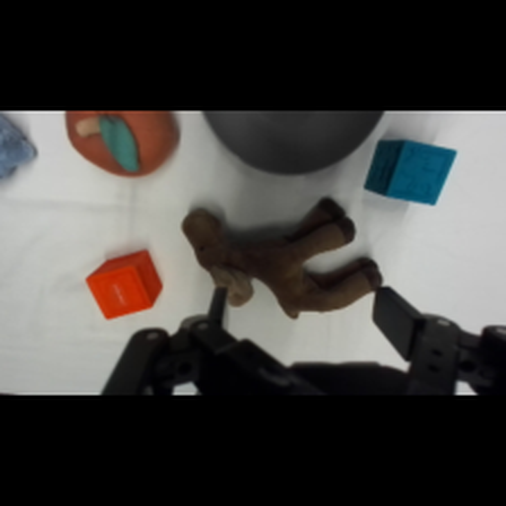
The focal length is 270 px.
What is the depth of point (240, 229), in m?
0.34
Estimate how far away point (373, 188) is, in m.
0.31
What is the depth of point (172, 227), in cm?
34.1
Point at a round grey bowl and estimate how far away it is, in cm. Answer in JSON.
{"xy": [269, 141], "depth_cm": 29.4}
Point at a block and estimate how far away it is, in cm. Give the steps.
Position in the image: (409, 170)
Opposite edges: (404, 200), (416, 143)
Apparent size = sqrt((416 - 404)**2 + (200 - 143)**2) = 58 px
Actual size ~ 5.6 cm
Depth = focal length * actual size / apparent size = 270 * 5.6 / 58 = 26.1 cm
